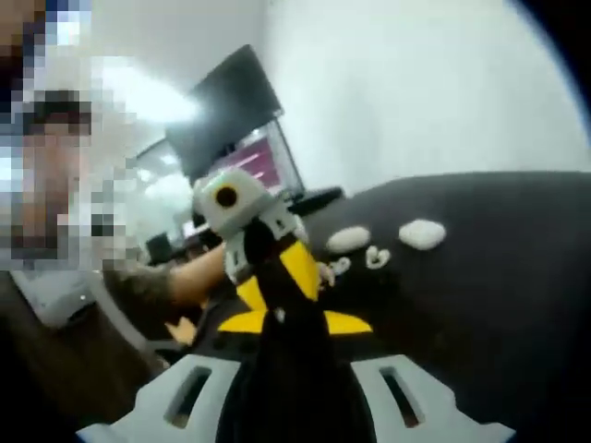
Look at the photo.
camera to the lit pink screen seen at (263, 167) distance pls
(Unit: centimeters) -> The lit pink screen seen at (263, 167) sits about 75.4 cm away.
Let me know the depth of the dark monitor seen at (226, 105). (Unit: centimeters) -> The dark monitor seen at (226, 105) sits about 65.3 cm away.
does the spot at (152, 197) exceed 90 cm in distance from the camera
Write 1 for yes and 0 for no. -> 1
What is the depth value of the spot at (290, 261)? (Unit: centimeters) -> 14.5 cm.
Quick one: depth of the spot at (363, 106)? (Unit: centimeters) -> Looks like 74.1 cm.
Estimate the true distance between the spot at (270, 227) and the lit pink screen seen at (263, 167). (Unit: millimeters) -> They're about 611 mm apart.
